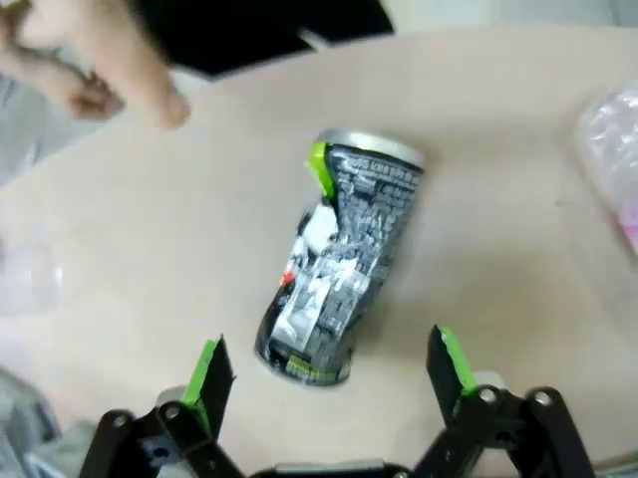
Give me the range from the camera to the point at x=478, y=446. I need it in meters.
Approximately 0.076m
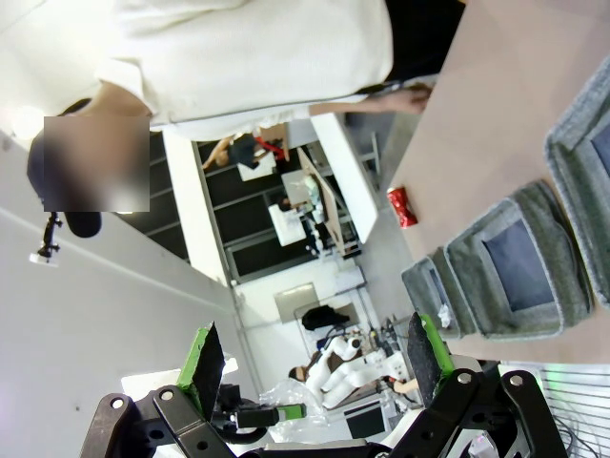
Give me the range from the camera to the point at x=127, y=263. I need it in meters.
Approximately 2.727m
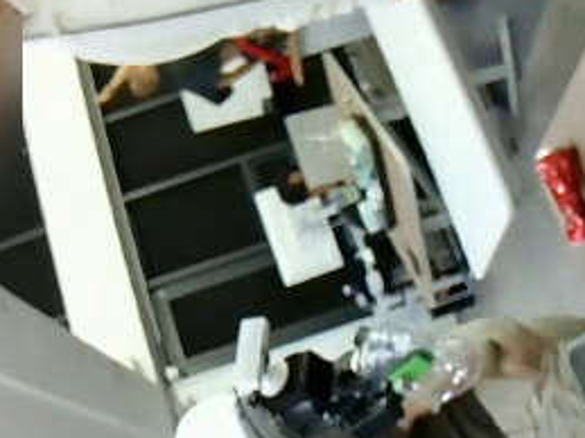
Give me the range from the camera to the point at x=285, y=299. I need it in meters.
Approximately 5.638m
